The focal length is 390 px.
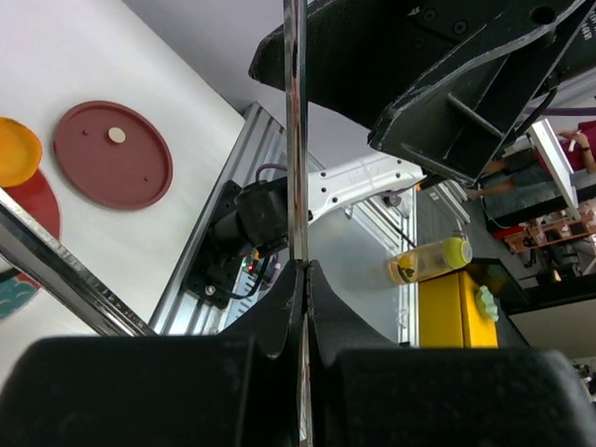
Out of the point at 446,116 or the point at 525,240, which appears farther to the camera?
the point at 525,240

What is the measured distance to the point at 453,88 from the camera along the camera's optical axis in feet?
0.42

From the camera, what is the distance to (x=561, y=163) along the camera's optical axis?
0.94 meters

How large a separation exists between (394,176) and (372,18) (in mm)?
361

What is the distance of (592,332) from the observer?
3557 mm

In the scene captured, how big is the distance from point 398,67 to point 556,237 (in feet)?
15.36

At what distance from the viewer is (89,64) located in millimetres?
503

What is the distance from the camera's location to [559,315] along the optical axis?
11.800ft

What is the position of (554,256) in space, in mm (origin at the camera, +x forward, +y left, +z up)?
(4115, -2767, -352)

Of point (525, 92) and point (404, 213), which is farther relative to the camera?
point (404, 213)

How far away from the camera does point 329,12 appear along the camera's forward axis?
0.473ft

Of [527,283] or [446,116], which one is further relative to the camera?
[527,283]

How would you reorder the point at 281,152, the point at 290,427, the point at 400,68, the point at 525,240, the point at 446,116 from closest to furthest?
the point at 290,427, the point at 446,116, the point at 400,68, the point at 281,152, the point at 525,240

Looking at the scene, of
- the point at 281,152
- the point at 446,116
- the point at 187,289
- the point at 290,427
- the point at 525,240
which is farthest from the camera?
the point at 525,240

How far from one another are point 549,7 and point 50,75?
1.688 feet

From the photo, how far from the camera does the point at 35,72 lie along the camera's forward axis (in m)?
0.45

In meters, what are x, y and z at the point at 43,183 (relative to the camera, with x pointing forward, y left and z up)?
(0.386, 0.255, 0.040)

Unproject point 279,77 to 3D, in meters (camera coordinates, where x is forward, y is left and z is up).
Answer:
(0.138, 0.007, 0.052)

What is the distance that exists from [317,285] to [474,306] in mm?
2487

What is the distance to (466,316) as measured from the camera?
2.17 metres

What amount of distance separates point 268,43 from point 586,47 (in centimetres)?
18.7

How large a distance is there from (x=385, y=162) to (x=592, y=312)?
3.98m

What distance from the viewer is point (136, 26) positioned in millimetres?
588
